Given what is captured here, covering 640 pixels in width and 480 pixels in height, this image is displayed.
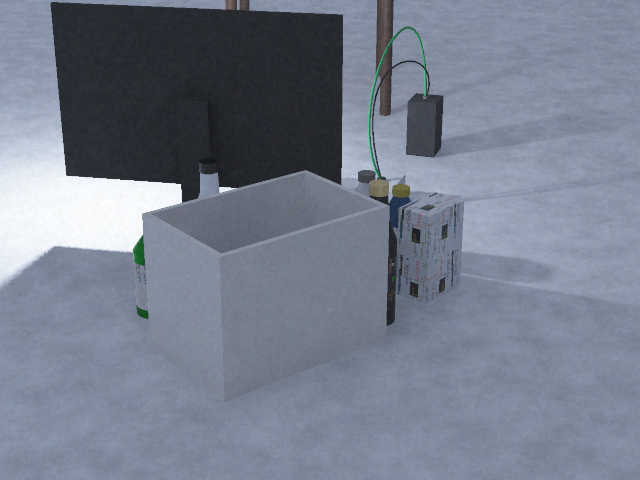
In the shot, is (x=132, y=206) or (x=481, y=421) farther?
(x=132, y=206)

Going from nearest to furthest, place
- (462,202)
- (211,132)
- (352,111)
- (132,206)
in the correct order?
1. (462,202)
2. (211,132)
3. (132,206)
4. (352,111)

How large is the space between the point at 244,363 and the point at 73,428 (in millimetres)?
246

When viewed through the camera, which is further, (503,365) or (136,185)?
(136,185)

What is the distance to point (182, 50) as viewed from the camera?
1.950 meters

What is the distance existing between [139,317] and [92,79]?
464mm

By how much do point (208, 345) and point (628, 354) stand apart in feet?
2.077

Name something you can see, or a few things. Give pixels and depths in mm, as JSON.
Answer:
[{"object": "box", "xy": [429, 246], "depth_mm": 1820}]

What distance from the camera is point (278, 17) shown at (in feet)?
6.214

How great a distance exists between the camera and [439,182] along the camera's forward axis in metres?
2.391

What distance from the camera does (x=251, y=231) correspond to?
1.762m

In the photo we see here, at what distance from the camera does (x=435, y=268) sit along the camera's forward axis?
1852mm

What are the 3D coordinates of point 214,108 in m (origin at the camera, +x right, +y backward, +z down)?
(-0.184, -1.979, -0.230)

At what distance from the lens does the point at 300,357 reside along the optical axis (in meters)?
1.643

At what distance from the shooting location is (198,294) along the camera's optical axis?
61.39 inches

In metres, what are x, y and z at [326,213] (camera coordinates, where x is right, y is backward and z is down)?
(0.010, -1.774, -0.042)

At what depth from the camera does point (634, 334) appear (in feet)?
5.782

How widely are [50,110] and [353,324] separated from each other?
146.4 cm
